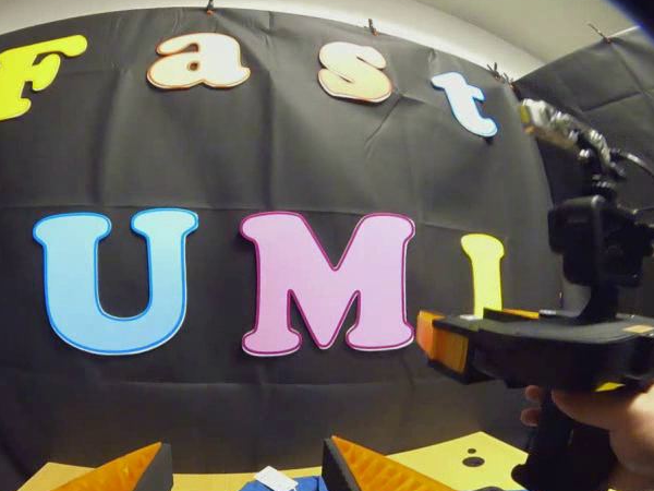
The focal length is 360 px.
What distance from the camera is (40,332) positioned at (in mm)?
500

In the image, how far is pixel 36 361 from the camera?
487 mm

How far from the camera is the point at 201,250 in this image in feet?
2.032

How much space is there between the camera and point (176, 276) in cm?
59.0

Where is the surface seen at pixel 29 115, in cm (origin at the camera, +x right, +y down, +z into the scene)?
(-66.4, -40.6, 55.8)

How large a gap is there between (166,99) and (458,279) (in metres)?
0.789

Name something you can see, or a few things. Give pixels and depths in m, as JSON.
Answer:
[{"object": "yellow table", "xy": [471, 458], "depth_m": 0.623}]

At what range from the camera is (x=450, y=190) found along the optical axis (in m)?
0.804

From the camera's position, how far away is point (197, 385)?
0.577 metres

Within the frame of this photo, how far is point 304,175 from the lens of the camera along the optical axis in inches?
27.62

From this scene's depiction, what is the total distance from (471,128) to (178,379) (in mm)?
1010

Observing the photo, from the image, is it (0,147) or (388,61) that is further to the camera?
(388,61)

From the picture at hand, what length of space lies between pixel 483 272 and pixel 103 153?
2.966ft

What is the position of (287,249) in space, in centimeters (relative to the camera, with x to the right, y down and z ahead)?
(-7.5, 0.8, 66.0)

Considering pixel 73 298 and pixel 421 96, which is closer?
pixel 73 298

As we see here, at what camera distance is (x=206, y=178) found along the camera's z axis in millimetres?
645

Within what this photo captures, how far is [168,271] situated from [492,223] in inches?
30.13
